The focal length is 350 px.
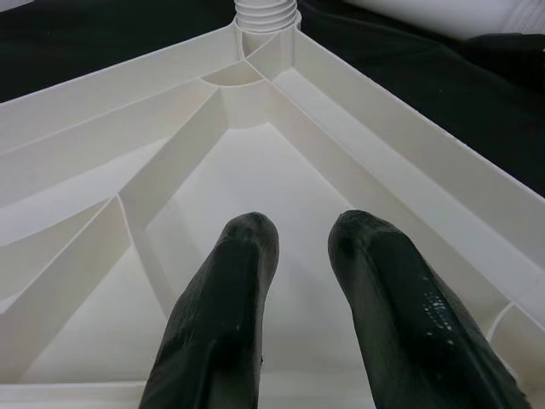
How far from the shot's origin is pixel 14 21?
382 millimetres

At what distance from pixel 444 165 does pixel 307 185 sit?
0.262ft

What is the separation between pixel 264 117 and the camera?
25.5 cm

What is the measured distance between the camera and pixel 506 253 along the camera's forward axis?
171 mm

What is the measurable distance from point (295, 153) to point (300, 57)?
85 mm

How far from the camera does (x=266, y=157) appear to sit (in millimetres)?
235

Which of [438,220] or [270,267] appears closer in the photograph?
[270,267]

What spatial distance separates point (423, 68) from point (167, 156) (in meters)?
0.222

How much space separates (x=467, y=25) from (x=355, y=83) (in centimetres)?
14.1

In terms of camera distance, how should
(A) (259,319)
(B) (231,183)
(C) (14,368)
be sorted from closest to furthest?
1. (A) (259,319)
2. (C) (14,368)
3. (B) (231,183)

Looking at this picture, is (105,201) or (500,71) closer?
(105,201)

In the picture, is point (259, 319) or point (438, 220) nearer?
point (259, 319)

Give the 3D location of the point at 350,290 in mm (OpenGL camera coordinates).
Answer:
(18, -21, -87)

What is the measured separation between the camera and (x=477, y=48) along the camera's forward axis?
0.956 feet

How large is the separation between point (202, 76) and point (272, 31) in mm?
63

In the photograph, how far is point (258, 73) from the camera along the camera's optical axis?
247mm

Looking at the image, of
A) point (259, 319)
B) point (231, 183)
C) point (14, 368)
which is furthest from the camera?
point (231, 183)

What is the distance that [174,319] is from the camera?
0.211 ft

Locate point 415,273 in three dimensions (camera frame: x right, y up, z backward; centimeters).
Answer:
(2.6, -1.3, -6.5)

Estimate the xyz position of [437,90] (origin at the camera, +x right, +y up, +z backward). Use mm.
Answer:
(124, 88, -266)

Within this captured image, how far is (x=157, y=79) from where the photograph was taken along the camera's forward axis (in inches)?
9.84

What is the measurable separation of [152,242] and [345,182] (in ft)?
0.377

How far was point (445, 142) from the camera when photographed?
0.193m
